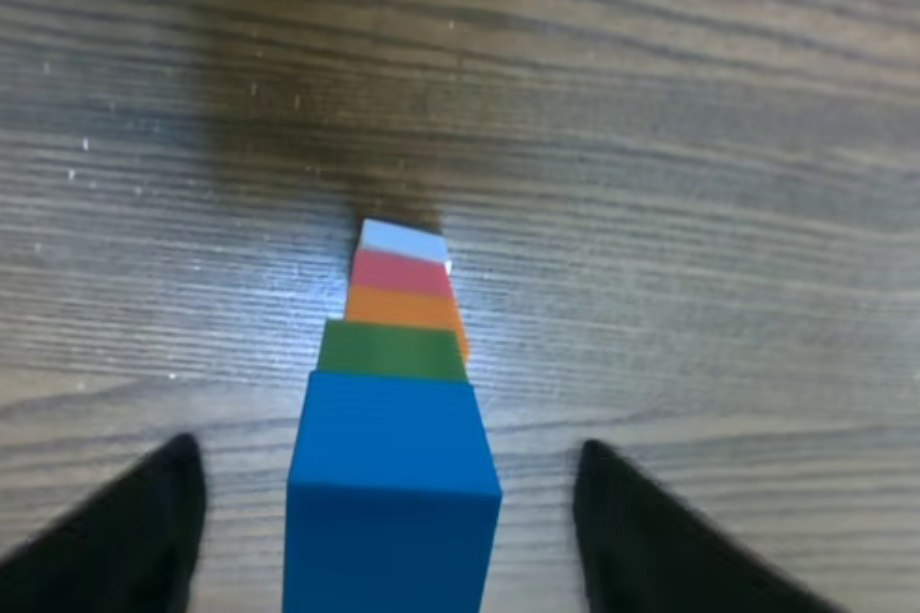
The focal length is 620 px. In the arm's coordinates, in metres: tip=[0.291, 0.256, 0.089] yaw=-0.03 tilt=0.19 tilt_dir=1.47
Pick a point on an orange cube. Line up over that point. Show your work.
Orange cube: pixel (405, 306)
Where the gripper would land: (386, 278)
Error right in the picture ≈ 0.004 m
Error up in the picture ≈ 0.014 m, ignoring height (the point only appears below the landing spot because of the viewpoint)
Picture right, in the arm's axes = (cos(yaw), sin(yaw)) = (cos(-0.03), sin(-0.03)) = (1.000, -0.030)
Picture up, in the arm's axes = (-sin(yaw), cos(yaw)) = (0.030, 1.000)
Move = error right * picture right + error up * picture up = 0.004 * (1.000, -0.030) + 0.014 * (0.030, 1.000) = (0.004, 0.014) m
Target = tip + move = (0.291, 0.256) + (0.004, 0.014) = (0.295, 0.270) m
Distance to move = sqrt(0.004^2 + 0.014^2) = 0.015 m
Lined up to begin with (within 0.02 m)? 0.015 < 0.02, so yes
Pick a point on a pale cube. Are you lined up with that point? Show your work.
Pale cube: pixel (405, 240)
Where the gripper would land: (386, 278)
Error right in the picture ≈ 0.004 m
Error up in the picture ≈ 0.017 m
Picture right, in the arm's axes = (cos(yaw), sin(yaw)) = (cos(-0.03), sin(-0.03)) = (1.000, -0.030)
Picture up, in the arm's axes = (-sin(yaw), cos(yaw)) = (0.030, 1.000)
Move = error right * picture right + error up * picture up = 0.004 * (1.000, -0.030) + 0.017 * (0.030, 1.000) = (0.005, 0.017) m
Target = tip + move = (0.291, 0.256) + (0.005, 0.017) = (0.296, 0.273) m
Distance to move = sqrt(0.005^2 + 0.017^2) = 0.018 m
Lined up (within 0.02 m)? 0.018 < 0.02, so yes
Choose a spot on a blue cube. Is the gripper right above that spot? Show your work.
Blue cube: pixel (392, 508)
Where the gripper would land: (386, 278)
Error right in the picture ≈ 0.000 m
Error up in the picture ≈ 0.012 m, ignoring height (the point only appears below the landing spot because of the viewpoint)
Picture right, in the arm's axes = (cos(yaw), sin(yaw)) = (cos(-0.03), sin(-0.03)) = (1.000, -0.030)
Picture up, in the arm's axes = (-sin(yaw), cos(yaw)) = (0.030, 1.000)
Move = error right * picture right + error up * picture up = 0.000 * (1.000, -0.030) + 0.012 * (0.030, 1.000) = (0.000, 0.012) m
Target = tip + move = (0.291, 0.256) + (0.000, 0.012) = (0.291, 0.268) m
Distance to move = sqrt(0.000^2 + 0.012^2) = 0.012 m
Lined up (within 0.02 m)? 0.012 < 0.02, so yes
